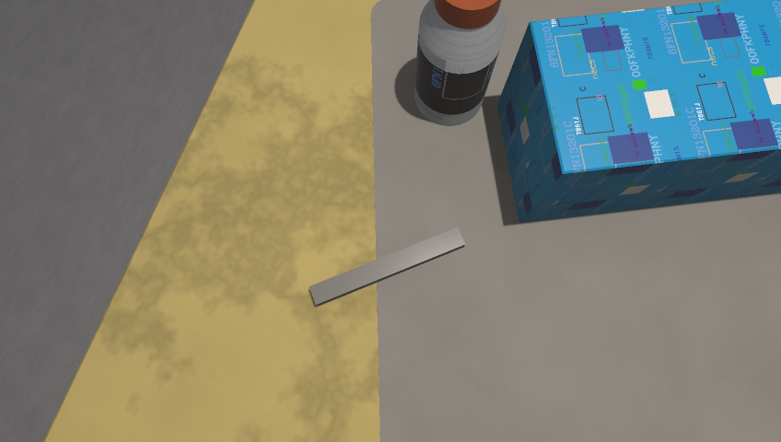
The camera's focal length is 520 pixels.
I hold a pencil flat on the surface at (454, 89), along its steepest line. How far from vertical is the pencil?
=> 0°
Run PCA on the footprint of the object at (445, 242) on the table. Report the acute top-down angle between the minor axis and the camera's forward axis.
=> 22°
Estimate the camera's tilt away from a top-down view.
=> 15°
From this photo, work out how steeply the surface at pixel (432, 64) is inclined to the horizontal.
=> 89°
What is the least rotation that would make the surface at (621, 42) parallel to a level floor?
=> 0°
